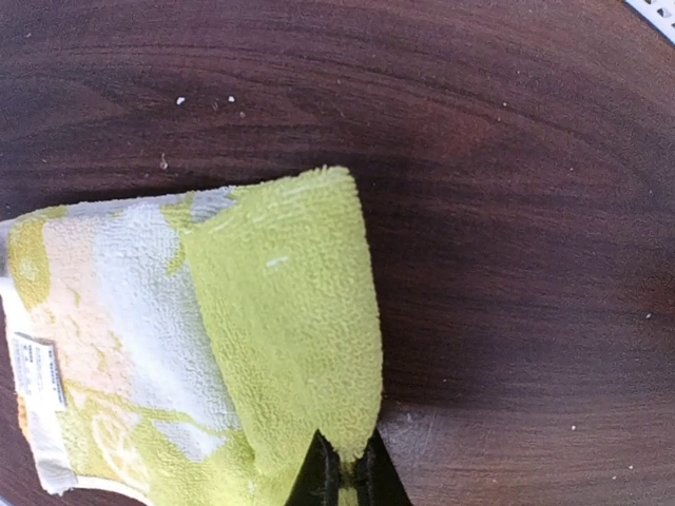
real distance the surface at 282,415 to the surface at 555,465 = 12.8 centimetres
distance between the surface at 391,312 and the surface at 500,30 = 12.0 centimetres
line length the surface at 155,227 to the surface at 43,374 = 9.4 centimetres
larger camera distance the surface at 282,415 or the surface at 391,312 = The surface at 391,312
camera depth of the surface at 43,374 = 11.1 centimetres
